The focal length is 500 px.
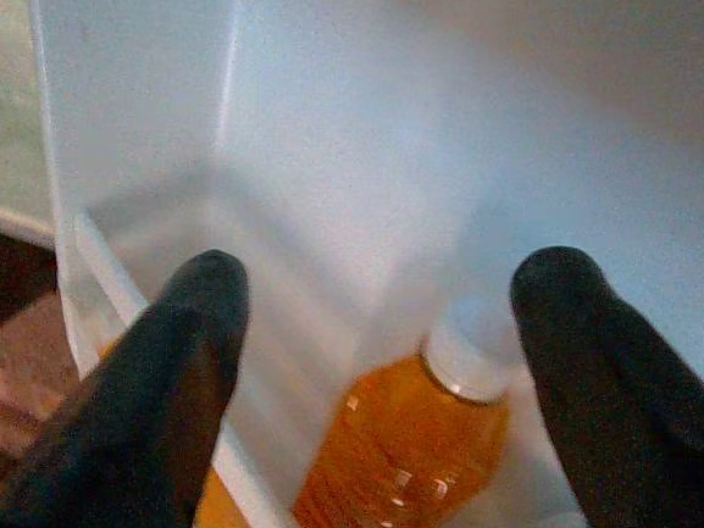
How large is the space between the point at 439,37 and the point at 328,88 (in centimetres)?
5.8

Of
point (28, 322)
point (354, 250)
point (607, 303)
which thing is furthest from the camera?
point (28, 322)

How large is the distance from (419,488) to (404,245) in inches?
3.49

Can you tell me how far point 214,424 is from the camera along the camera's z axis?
3.05 inches

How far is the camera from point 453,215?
0.576 ft

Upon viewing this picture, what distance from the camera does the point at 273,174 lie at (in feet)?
0.809

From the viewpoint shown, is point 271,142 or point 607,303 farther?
point 271,142

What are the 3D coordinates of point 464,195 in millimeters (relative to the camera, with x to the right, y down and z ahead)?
(39, -24, 170)

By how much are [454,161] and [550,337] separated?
0.097 metres

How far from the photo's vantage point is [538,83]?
0.459ft

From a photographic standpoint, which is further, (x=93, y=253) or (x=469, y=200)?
(x=93, y=253)

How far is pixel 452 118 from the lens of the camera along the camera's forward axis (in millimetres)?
165

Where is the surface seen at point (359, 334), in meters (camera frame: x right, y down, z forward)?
(0.003, 0.033, 0.230)

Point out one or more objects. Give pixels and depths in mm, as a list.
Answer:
- orange juice bottle [406, 454]: 157 mm

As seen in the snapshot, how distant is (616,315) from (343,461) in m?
0.126

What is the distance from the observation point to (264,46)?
0.223 meters

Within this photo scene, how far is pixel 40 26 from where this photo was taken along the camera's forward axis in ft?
0.659

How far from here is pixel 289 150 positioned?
232 millimetres
